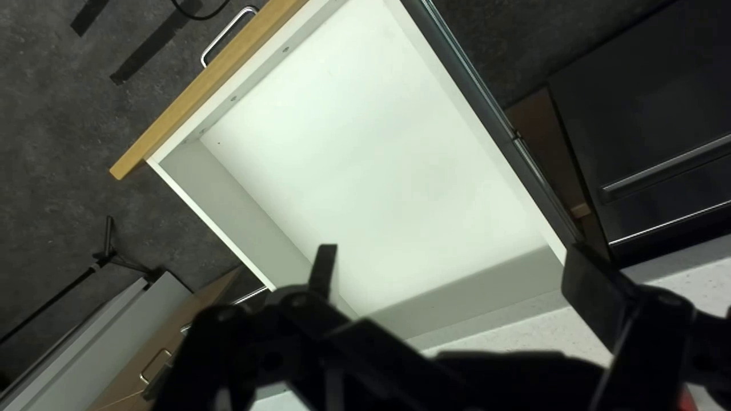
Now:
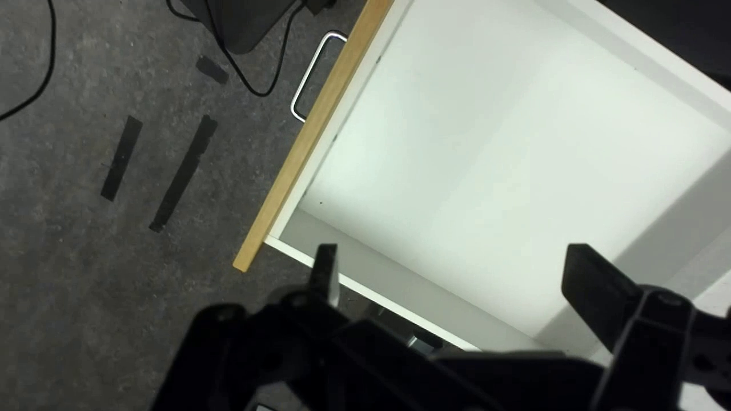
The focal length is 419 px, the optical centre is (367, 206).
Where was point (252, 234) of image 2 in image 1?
[137, 149]
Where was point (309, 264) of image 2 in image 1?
[180, 193]
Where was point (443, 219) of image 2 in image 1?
[317, 200]
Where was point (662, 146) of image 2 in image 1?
[503, 221]
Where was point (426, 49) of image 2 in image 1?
[342, 54]
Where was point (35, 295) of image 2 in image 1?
out of view
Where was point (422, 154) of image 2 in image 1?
[315, 141]
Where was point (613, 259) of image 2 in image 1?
[439, 289]
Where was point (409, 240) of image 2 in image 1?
[285, 204]
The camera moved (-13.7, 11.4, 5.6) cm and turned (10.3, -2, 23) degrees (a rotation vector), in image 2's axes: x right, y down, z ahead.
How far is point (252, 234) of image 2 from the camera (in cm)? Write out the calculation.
Match in image 1: (137, 149)
Lens distortion: small
Without the rotation = (137, 149) rotated by (-10.3, 2, -23) degrees = (164, 314)
Shift in x = 164 - 252 = -88 px
Pixels from centre = 164 - 367 = -203 px
Depth = (focal length * move right - pixels from centre * move ahead) / shift = (419 * (-13.7) - (-203) * 5.6) / (-88) = (-5740.3 - (-1136.8)) / (-88) = -4603.5 / (-88) = 52.3 cm
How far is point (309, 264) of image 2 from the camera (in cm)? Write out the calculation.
Match in image 1: (180, 193)
Lens distortion: small
Without the rotation = (180, 193) rotated by (-10.3, 2, -23) degrees = (217, 339)
Shift in x = 217 - 309 = -92 px
Pixels from centre = 217 - 367 = -150 px
Depth = (focal length * move right - pixels from centre * move ahead) / shift = (419 * (-13.7) - (-150) * 5.6) / (-92) = (-5740.3 - (-840)) / (-92) = -4900.3 / (-92) = 53.3 cm
